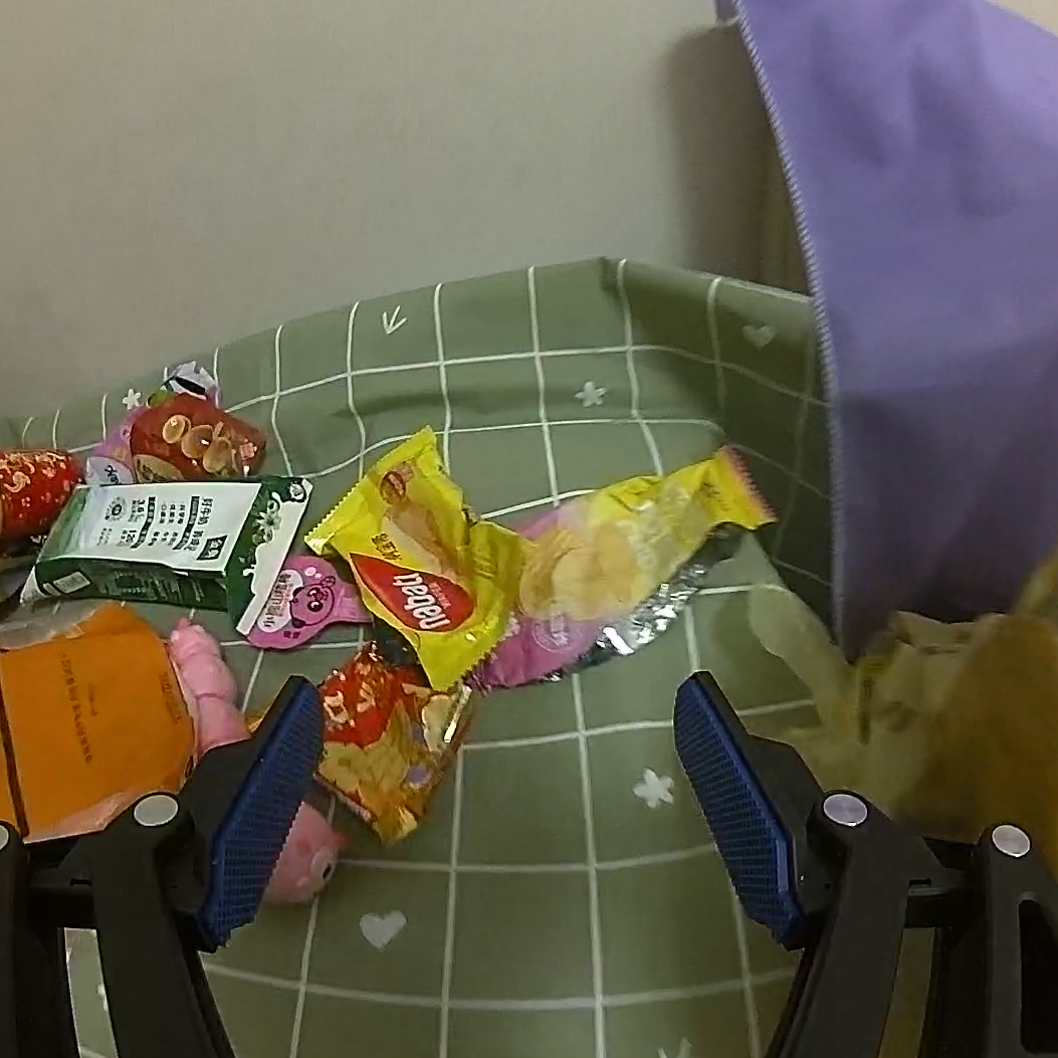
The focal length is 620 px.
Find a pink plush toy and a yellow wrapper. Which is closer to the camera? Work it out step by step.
Pink plush toy: pixel (309, 853), depth ≈ 17.3 cm
Yellow wrapper: pixel (438, 572), depth ≈ 26.3 cm
Comparison: 17.3 < 26.3
Closer to the camera: pink plush toy
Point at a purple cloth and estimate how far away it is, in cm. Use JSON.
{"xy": [951, 249], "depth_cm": 17.2}
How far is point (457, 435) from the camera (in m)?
0.291
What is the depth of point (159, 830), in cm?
6.7
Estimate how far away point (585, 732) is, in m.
0.214
